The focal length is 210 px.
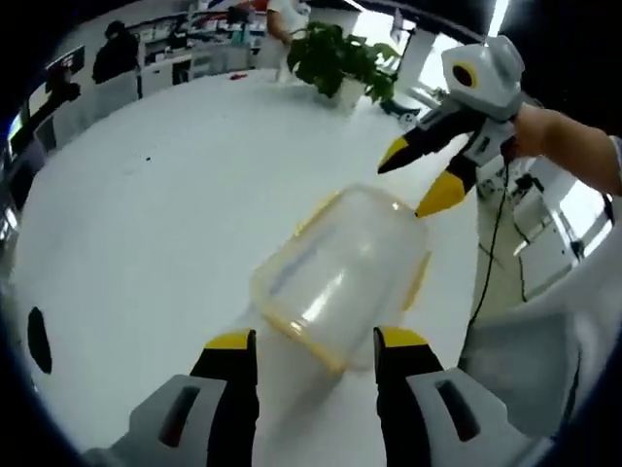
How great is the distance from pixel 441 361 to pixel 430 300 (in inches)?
3.39

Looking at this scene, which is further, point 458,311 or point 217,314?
point 458,311

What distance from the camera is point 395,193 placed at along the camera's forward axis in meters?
0.352

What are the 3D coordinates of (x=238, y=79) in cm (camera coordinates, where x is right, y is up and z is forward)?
(-33.3, 66.5, 65.4)

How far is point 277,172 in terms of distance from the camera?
31.3cm

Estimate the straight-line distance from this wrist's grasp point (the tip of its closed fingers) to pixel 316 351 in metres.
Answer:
0.078

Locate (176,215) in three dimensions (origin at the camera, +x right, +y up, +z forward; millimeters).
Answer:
(-184, 25, 226)

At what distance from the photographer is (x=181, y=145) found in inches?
12.35

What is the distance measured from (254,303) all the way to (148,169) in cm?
30.6

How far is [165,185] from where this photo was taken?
0.251 meters

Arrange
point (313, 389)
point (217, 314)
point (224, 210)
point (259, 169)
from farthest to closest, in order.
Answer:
point (259, 169), point (224, 210), point (217, 314), point (313, 389)

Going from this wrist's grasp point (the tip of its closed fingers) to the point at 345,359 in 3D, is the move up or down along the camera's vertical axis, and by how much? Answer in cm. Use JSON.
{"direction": "down", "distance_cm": 7.0}

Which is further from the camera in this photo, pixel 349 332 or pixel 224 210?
pixel 224 210

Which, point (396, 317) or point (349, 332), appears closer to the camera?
point (349, 332)

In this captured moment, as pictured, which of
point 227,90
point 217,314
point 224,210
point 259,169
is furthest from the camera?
point 227,90

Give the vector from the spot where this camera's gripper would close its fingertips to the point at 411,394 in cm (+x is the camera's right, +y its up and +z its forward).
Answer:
(3.4, -0.2, -7.7)

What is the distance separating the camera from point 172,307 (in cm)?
16.4

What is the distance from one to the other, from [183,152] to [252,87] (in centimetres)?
48.5

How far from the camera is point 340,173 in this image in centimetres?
34.7

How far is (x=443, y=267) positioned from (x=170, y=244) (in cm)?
38.0

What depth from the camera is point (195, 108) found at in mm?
424

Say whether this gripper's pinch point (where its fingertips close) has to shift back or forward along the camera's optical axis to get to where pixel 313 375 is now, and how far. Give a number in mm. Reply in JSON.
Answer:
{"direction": "forward", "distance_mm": 37}

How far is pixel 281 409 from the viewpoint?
0.441ft

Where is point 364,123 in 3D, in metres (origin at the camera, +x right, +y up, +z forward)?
(0.146, 0.333, 0.542)

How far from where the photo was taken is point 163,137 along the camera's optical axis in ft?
1.060

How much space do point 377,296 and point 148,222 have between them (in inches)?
12.12

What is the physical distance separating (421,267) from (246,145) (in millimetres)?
359
